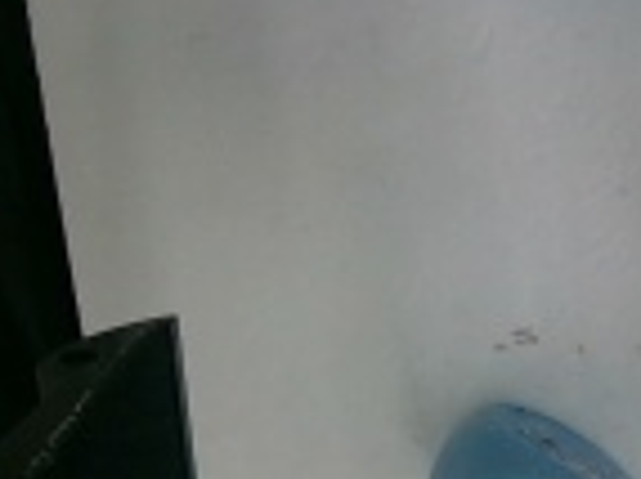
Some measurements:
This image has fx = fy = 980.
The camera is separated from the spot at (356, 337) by 14.4 inches.
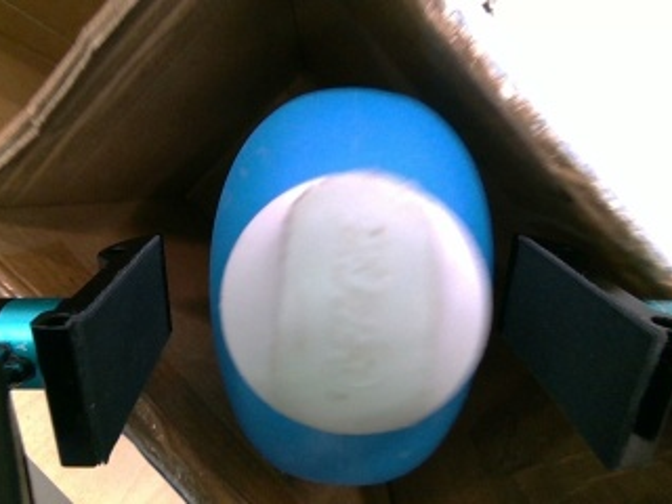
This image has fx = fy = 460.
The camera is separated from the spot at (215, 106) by 6.7 inches.
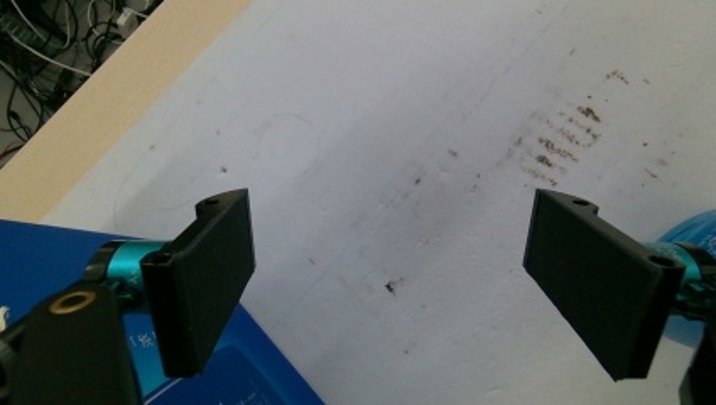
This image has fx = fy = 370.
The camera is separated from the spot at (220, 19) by 12.7 inches.
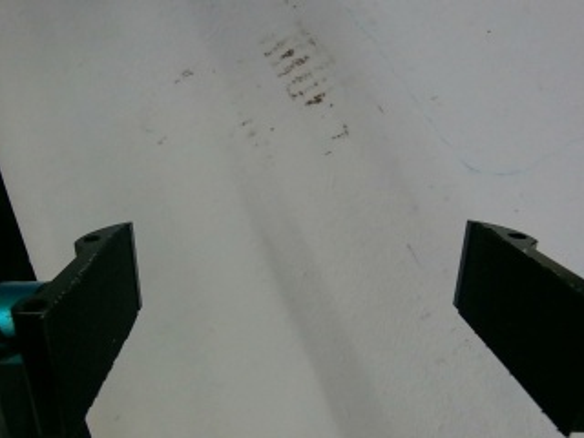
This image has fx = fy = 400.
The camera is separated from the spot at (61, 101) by 11.7 inches.
